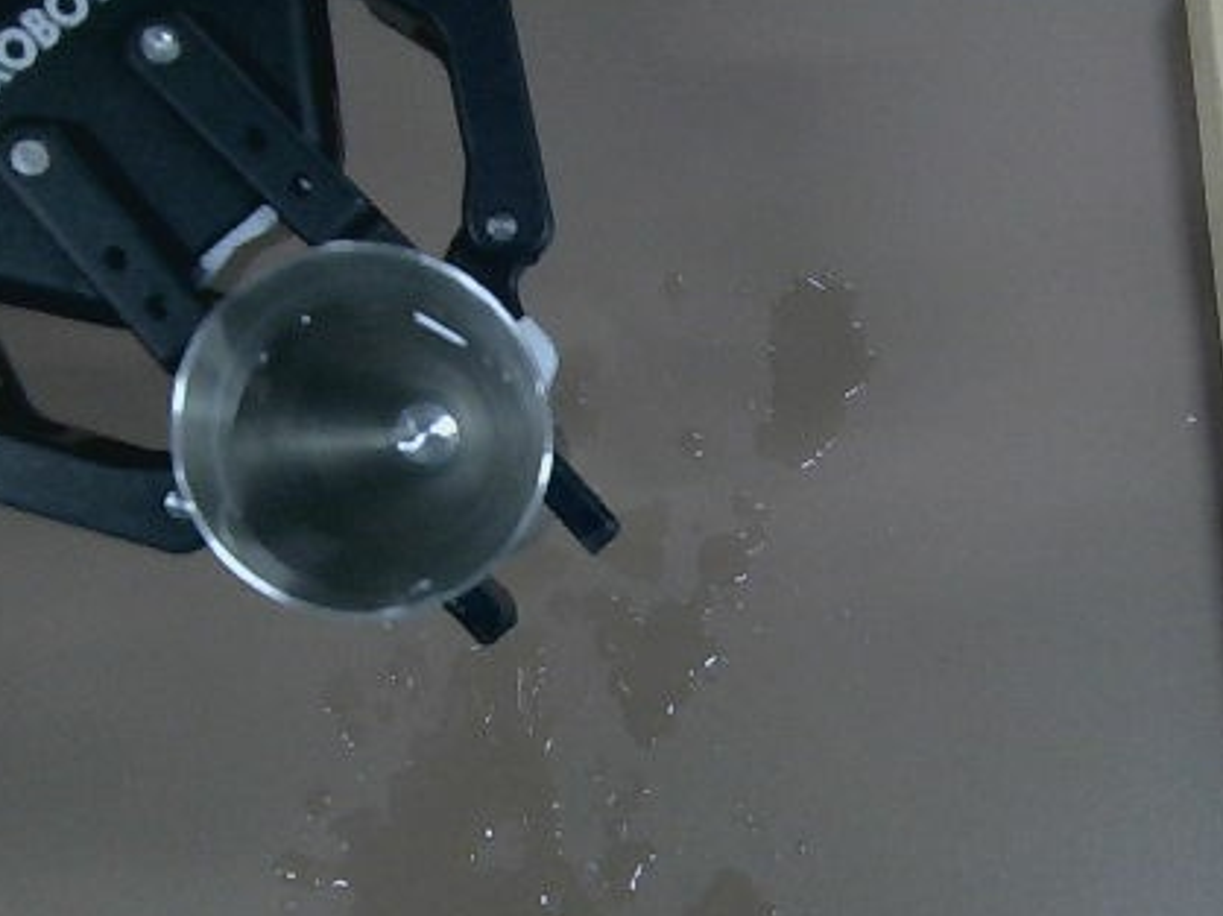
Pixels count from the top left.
The small shiny metal cup is approximately 5 cm in width.
The distance from the camera to the small shiny metal cup is 18 cm.
